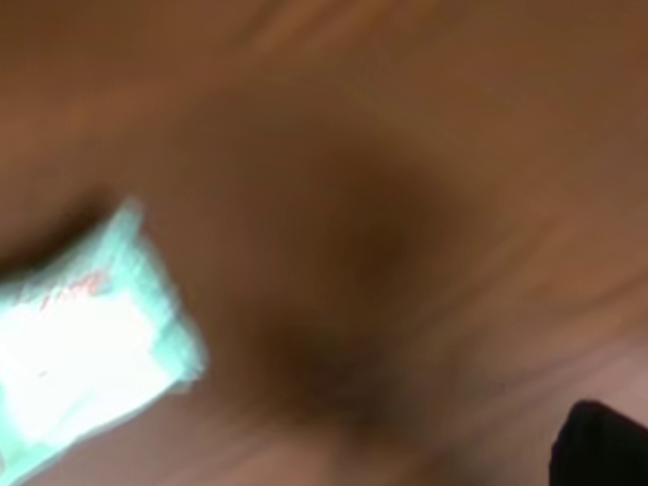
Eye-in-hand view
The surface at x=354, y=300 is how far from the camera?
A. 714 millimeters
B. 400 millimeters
B.
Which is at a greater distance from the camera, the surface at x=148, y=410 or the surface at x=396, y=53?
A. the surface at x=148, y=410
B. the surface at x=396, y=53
B.
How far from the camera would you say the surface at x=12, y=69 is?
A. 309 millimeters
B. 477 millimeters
A.
